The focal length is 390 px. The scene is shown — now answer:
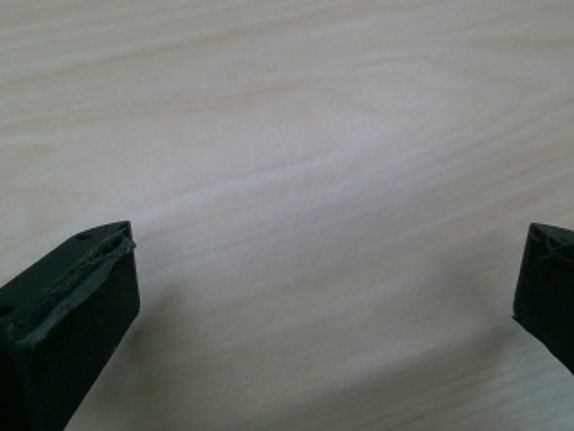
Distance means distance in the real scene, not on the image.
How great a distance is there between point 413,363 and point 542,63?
11.2cm

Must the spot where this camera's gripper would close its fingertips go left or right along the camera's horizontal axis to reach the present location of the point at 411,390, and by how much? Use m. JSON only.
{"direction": "right", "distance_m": 0.019}

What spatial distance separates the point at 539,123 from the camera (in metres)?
0.123

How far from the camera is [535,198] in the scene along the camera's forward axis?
0.112 m

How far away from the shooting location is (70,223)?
0.110 metres

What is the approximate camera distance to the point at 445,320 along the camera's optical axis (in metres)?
0.099

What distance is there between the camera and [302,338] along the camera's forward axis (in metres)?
0.097

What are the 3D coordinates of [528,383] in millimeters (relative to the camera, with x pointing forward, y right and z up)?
(92, 58, -40)

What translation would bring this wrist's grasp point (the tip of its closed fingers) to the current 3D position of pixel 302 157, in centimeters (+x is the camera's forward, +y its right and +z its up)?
(0.5, -0.6, 2.5)

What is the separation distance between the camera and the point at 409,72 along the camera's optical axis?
0.131m

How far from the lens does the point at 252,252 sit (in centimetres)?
10.6

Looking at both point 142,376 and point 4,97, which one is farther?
point 4,97

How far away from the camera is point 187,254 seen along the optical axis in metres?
0.106

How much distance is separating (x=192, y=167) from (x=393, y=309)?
70 millimetres

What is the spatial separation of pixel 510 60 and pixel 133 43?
0.132 m

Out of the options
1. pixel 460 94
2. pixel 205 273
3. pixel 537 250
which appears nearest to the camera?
pixel 537 250

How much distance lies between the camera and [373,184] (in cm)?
11.5

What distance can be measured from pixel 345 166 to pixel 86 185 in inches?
3.03

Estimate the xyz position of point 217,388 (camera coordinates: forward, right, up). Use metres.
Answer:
(0.093, -0.017, -0.041)

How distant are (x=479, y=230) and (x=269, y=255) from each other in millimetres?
59

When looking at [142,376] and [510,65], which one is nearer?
[142,376]

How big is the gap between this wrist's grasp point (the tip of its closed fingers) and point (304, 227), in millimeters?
8

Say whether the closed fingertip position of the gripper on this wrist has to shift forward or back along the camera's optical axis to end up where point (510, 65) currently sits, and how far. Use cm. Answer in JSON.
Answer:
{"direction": "forward", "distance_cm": 1.9}

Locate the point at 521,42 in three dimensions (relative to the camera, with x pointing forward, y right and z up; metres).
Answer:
(0.137, 0.083, 0.062)

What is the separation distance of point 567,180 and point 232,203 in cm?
10.0

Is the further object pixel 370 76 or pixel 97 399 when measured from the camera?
pixel 370 76

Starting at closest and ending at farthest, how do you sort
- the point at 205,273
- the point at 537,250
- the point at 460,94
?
the point at 537,250
the point at 205,273
the point at 460,94
